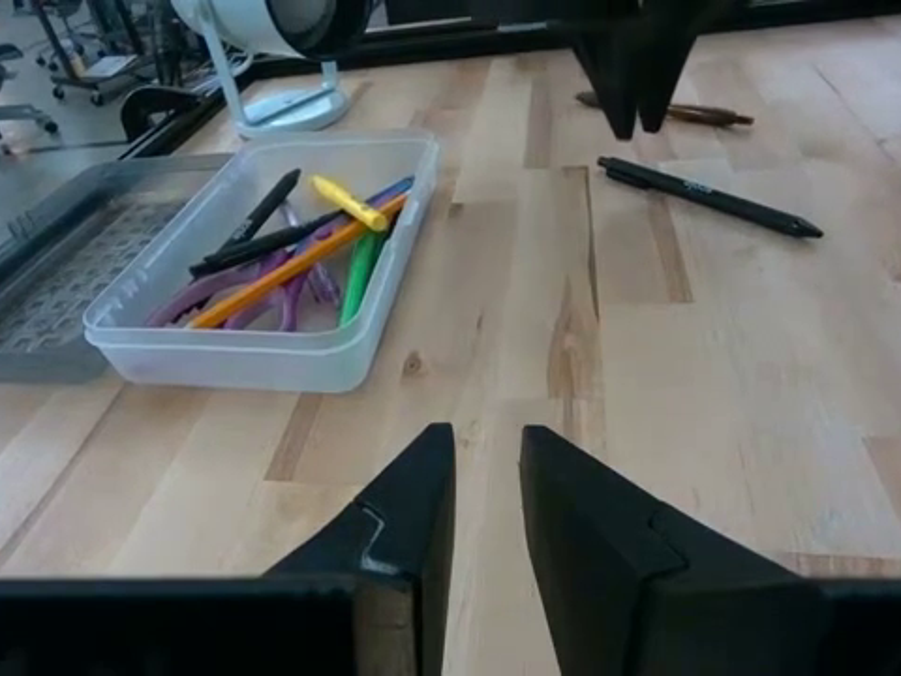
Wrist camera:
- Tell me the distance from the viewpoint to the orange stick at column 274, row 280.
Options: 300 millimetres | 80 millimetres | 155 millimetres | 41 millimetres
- 300 millimetres
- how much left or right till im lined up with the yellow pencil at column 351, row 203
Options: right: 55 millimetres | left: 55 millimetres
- left: 55 millimetres
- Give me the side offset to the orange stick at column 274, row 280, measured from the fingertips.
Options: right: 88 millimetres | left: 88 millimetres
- left: 88 millimetres
